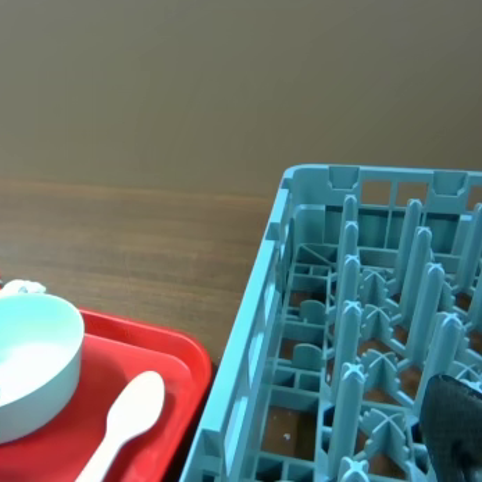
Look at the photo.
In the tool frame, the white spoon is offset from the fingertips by 49 mm left, 162 mm down and 153 mm forward.
